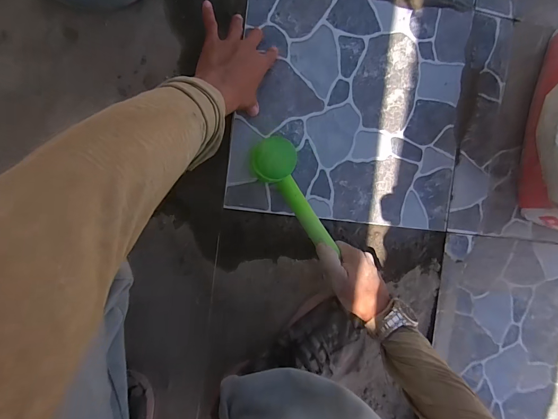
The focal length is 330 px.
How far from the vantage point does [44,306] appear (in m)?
0.134

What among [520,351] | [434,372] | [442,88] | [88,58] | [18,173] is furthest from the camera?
[520,351]

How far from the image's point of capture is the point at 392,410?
0.630 metres

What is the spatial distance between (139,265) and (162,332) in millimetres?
119

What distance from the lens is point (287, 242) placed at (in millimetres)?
570

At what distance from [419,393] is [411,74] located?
1.618 feet

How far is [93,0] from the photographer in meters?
0.479

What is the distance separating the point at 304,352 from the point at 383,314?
140mm

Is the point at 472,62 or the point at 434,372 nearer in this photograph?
the point at 434,372

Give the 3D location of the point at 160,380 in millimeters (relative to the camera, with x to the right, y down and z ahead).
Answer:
(-193, 281, 567)

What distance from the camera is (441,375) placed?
402 millimetres

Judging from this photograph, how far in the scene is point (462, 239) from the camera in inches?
24.08

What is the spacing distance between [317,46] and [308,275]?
15.16 inches

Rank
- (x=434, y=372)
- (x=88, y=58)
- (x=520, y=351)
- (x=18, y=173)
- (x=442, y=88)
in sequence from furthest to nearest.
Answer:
(x=520, y=351) → (x=442, y=88) → (x=88, y=58) → (x=434, y=372) → (x=18, y=173)

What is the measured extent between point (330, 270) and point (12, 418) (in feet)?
1.327

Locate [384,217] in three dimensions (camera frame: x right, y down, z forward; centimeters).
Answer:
(18.9, 1.3, 58.3)

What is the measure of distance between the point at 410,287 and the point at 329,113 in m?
0.352

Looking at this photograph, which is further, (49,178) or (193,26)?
(193,26)

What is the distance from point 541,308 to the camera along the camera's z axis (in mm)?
651

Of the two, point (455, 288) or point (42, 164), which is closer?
point (42, 164)

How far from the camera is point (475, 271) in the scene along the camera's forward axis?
2.038 ft

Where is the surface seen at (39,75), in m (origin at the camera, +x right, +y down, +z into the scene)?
(-0.369, -0.207, 0.515)

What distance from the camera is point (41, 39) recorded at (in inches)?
20.04
